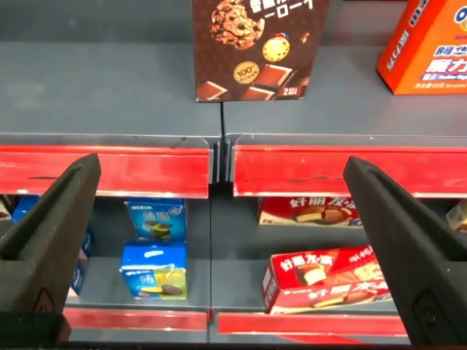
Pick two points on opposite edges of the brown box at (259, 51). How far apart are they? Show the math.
Actual size ≈ 8.6 cm
Edge pixels: (195, 51), (315, 51)
Size in pixels = 315 − 195 = 120 px
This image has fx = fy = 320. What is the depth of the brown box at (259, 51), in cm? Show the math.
Distance = focal length × actual size / size in pixels = 320 × 8.6 / 120 = 22.9 cm
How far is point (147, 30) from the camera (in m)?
0.346
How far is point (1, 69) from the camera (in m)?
0.304
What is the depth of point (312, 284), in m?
0.465
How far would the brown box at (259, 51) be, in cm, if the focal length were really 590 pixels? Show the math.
Distance = focal length × actual size / size in pixels = 590 × 8.6 / 120 = 42.3 cm
